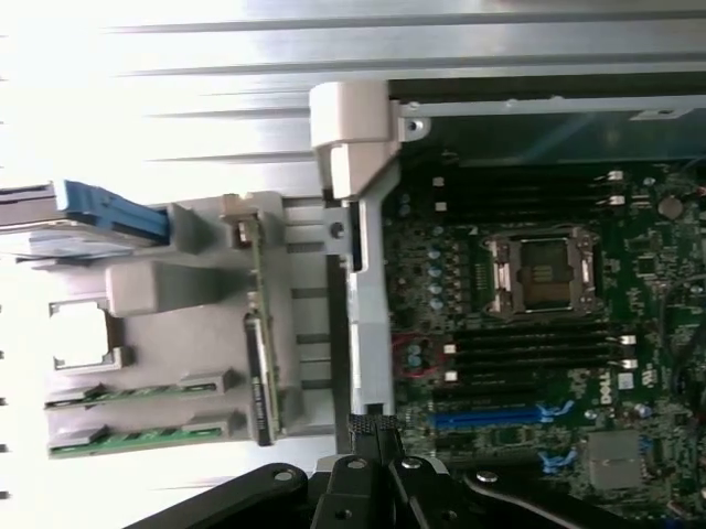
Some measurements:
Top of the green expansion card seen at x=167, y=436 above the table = 2.4 cm.
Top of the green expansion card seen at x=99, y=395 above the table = 2.8 cm.
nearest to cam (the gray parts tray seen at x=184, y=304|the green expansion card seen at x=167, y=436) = The gray parts tray.
